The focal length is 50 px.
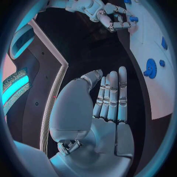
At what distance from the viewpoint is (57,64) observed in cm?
149.6

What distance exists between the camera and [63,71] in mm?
1596

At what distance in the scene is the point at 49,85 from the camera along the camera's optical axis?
124.2 centimetres

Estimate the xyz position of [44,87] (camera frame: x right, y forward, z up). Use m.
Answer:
(-1.290, 1.108, 0.021)

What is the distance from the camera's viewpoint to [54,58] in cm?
139.7

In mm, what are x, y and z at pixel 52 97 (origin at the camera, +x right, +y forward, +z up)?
(-1079, 1242, -216)

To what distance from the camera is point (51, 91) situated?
1.265m

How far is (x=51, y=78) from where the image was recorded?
1303mm

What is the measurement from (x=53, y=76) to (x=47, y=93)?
455mm

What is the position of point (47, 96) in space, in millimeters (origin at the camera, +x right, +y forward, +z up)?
(-1219, 1160, -179)

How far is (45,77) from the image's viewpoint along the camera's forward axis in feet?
3.806

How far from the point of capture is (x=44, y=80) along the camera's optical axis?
1.128m

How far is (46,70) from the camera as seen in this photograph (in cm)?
118.5
